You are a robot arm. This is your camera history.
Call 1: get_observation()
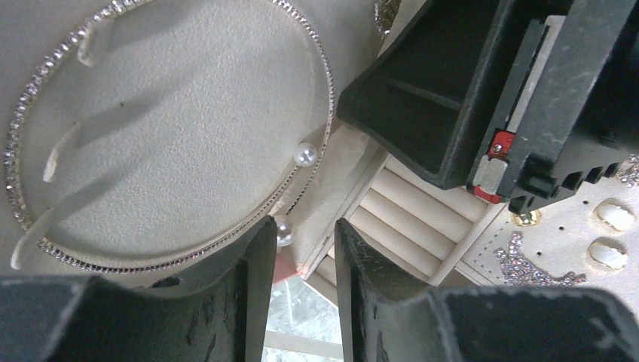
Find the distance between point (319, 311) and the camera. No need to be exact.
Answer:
About 12 inches from the camera.
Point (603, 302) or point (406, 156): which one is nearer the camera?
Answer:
It's point (603, 302).
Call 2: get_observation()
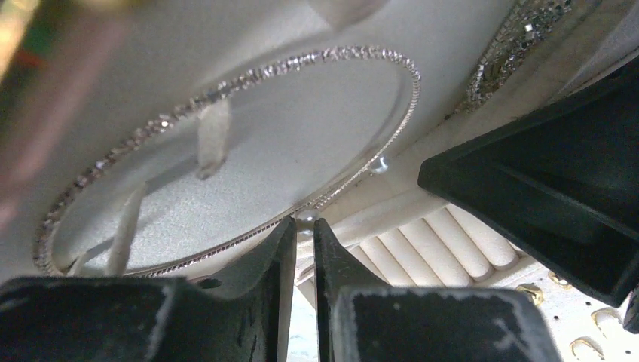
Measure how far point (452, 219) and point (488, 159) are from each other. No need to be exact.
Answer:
Straight line: 6 inches.
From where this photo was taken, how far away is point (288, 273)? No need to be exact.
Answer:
Looks like 4 inches.
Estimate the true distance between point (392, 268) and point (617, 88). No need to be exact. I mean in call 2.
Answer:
My estimate is 8 inches.
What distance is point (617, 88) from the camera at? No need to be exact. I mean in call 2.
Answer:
4 inches.
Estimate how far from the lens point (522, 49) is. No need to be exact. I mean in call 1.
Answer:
Looks like 3 inches.
